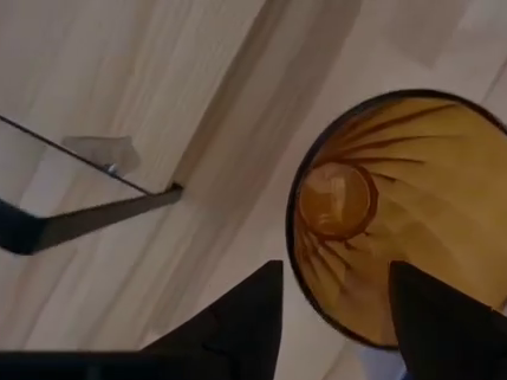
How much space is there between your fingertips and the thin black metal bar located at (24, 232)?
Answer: 3.3 inches
